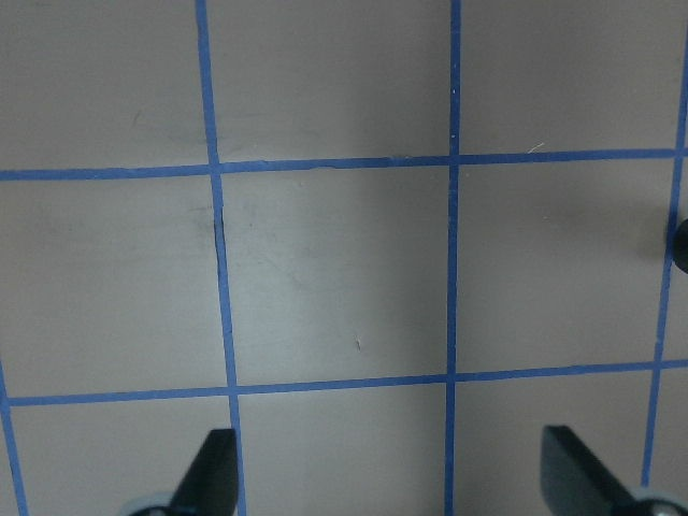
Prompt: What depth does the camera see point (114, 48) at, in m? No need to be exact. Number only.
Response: 0.47

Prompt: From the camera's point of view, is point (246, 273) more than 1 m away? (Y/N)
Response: N

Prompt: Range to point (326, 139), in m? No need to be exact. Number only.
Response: 0.49

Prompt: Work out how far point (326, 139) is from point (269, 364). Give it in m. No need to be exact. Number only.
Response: 0.25

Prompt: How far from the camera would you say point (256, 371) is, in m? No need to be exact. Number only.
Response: 0.54

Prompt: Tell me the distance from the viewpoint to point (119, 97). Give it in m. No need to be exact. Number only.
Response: 0.47

